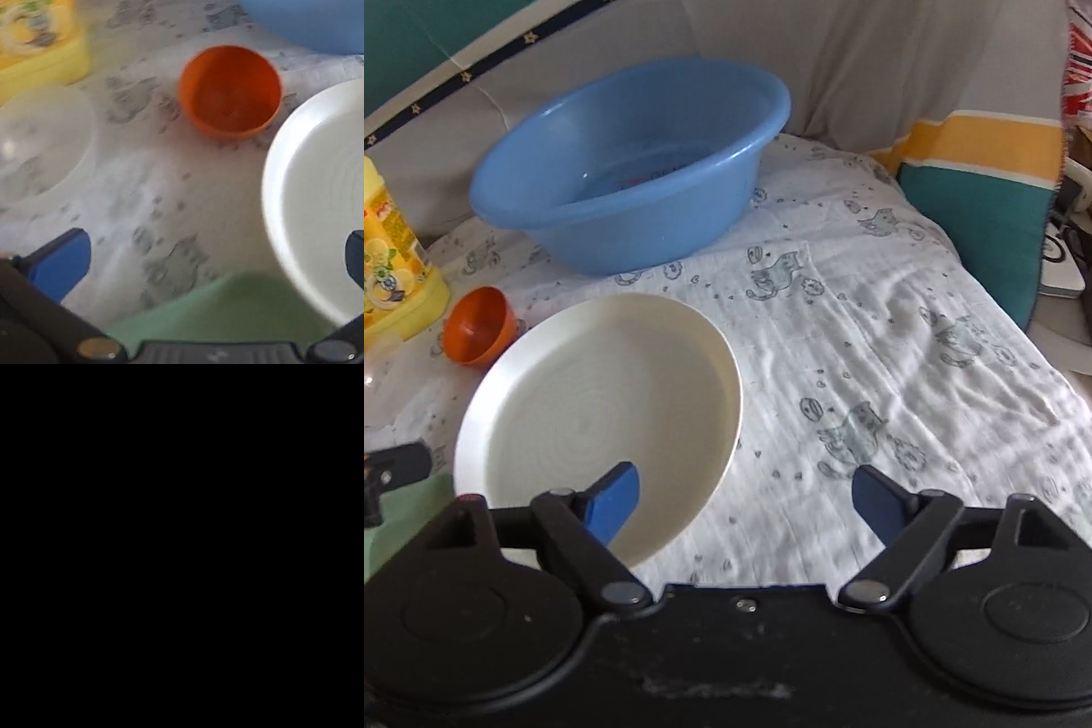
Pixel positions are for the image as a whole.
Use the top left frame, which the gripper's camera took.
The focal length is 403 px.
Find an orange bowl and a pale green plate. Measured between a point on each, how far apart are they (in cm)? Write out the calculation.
Orange bowl: at (228, 90), depth ≈ 27.6 cm
Pale green plate: at (218, 307), depth ≈ 19.9 cm
Offset across the image ≈ 12.2 cm
Depth offset = 27.6 - 19.9 = 7.7 cm
Straight-line distance = √(offset across the image² + depth offset²) = √(12.2² + 7.7²) = 14.4 cm
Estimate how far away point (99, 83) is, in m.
0.31
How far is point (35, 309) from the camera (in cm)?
7.1
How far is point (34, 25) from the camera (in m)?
0.26
